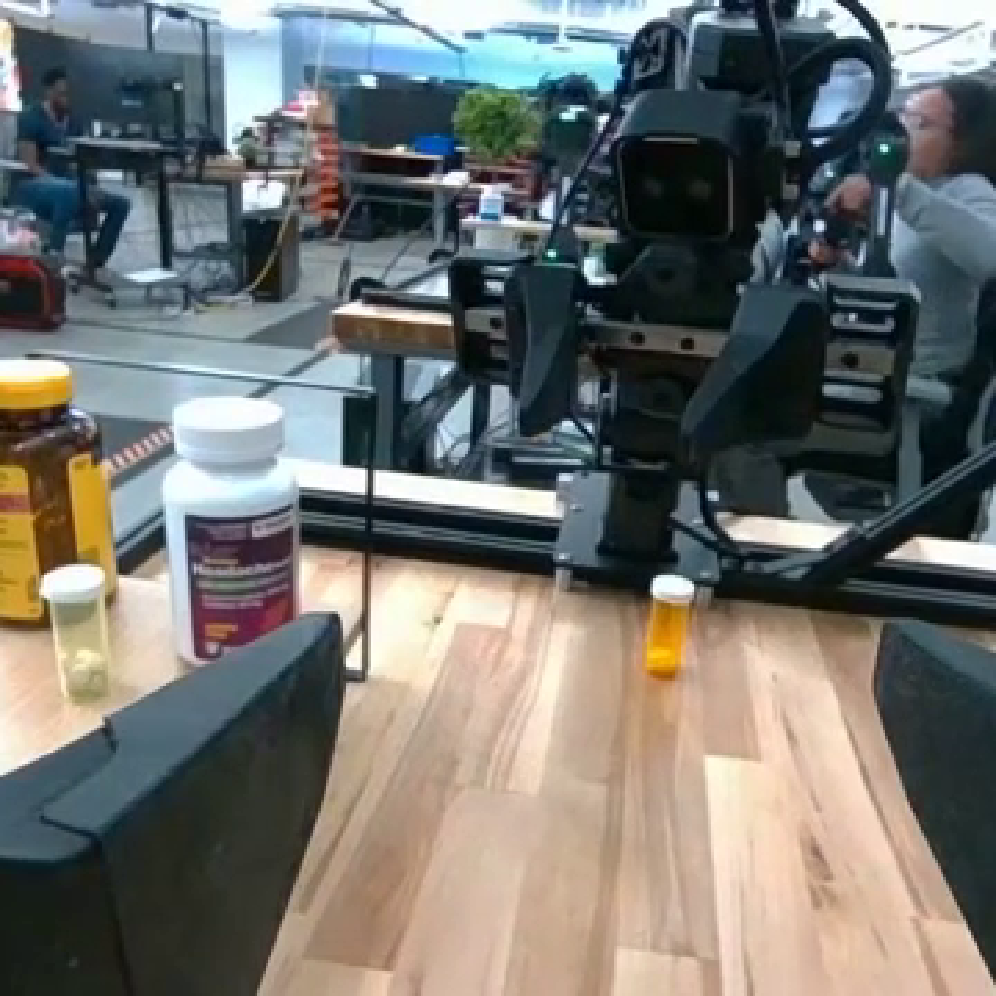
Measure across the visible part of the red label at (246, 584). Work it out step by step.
Real size ≈ 5.1 cm
Edges: (189, 588), (296, 582)
Apparent size = √((296 - 189)² + (588 - 582)²) = 107 px
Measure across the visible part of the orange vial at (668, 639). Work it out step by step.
Real size ≈ 6.6 cm
Edges: (664, 677), (675, 575)
Apparent size = √((675 - 664)² + (677 - 575)²) = 103 px
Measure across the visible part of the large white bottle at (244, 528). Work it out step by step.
Real size ≈ 6.0 cm
Edges: (167, 531), (297, 527)
Apparent size = √((297 - 167)² + (531 - 527)²) = 130 px
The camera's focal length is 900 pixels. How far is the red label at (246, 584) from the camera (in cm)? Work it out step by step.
Distance = focal length · real size / apparent size = 900 · 5.1 / 107 = 42.9 cm
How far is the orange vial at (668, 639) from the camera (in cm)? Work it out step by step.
Distance = focal length · real size / apparent size = 900 · 6.6 / 103 = 57.7 cm
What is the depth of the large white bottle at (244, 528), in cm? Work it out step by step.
Distance = focal length · real size / apparent size = 900 · 6.0 / 130 = 41.5 cm
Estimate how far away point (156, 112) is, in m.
4.685
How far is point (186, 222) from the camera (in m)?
5.031
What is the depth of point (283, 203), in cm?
484.3
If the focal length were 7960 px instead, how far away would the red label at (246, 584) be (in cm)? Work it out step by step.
Distance = focal length · real size / apparent size = 7960 · 5.1 / 107 = 379.4 cm
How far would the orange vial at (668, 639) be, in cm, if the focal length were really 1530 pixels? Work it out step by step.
Distance = focal length · real size / apparent size = 1530 · 6.6 / 103 = 98.0 cm
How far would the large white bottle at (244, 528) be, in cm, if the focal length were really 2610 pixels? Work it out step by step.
Distance = focal length · real size / apparent size = 2610 · 6.0 / 130 = 120.5 cm
